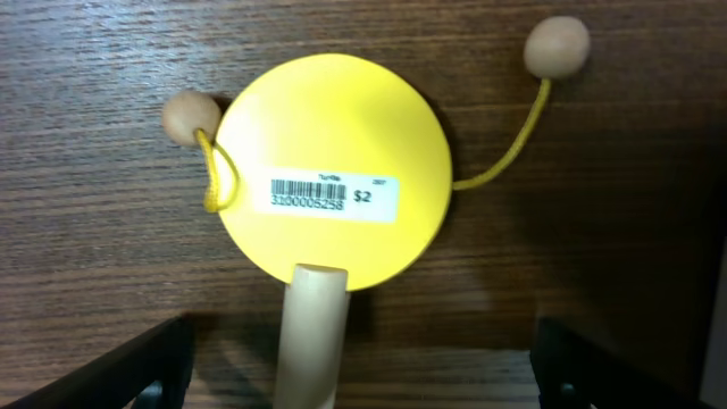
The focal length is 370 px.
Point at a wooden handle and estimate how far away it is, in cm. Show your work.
Location: (316, 295)
Edges: (280, 335), (342, 342)
Span in the image = √((342 − 280)² + (342 − 335)²) = 62 px
True span ≈ 1.4 cm
Distance from the camera = focal length × true span / span in the image = 370 × 1.4 / 62 = 8.4 cm
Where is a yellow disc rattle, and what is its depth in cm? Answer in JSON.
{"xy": [326, 148], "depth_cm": 7.5}
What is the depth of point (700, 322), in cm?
9.7
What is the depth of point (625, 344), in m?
0.099
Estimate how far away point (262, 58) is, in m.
0.080
